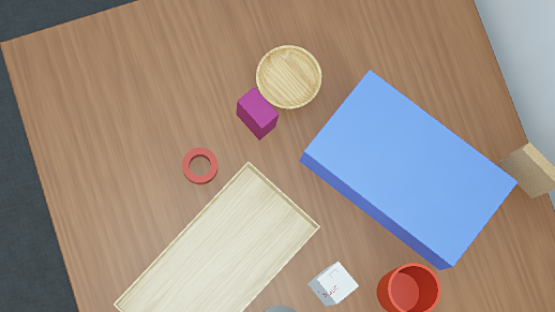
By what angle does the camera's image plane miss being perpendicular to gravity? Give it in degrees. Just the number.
13
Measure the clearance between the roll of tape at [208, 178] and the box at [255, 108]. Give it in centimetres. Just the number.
6.7
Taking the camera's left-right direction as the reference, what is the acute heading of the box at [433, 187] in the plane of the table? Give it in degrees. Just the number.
38
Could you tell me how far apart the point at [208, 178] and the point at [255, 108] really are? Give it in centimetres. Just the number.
12.3
